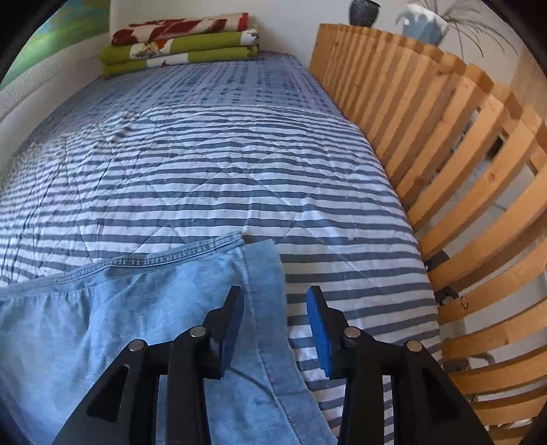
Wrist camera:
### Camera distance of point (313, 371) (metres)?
0.156m

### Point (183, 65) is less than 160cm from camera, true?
yes

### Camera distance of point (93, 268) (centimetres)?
15.9cm

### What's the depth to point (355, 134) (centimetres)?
38.0cm

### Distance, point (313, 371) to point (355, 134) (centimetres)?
42.1cm

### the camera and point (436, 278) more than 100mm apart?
yes

